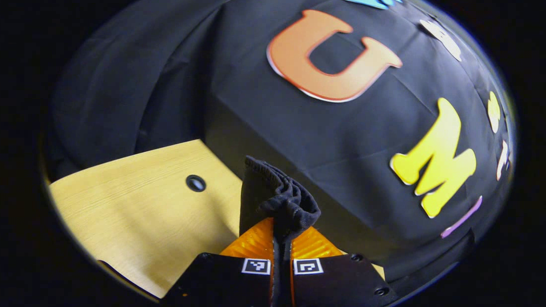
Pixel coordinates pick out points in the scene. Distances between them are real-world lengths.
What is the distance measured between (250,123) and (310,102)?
6.58 inches

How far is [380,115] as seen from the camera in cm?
31.0

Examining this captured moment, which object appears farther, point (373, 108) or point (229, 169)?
point (229, 169)

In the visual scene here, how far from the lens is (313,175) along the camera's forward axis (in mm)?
402

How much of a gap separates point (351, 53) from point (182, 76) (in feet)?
1.762

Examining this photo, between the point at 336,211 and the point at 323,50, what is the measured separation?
0.508 meters

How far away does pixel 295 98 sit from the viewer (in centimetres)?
36.4

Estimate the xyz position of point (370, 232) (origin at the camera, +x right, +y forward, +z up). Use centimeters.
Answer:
(32.2, 39.6, -30.6)

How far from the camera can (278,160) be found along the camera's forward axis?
1.380ft

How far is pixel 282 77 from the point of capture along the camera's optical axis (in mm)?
356

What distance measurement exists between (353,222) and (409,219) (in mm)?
217

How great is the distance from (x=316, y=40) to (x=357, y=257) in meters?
0.468

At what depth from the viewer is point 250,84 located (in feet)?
1.262

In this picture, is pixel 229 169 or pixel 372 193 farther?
pixel 229 169

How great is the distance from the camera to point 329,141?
1.205 ft

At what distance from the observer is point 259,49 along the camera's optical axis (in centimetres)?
34.9

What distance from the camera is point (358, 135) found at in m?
0.339

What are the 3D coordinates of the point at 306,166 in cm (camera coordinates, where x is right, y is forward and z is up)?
(8.6, 40.2, -3.9)

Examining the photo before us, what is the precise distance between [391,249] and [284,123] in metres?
0.698

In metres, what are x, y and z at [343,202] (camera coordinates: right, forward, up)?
(0.195, 0.397, -0.159)

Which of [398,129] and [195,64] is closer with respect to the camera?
[398,129]
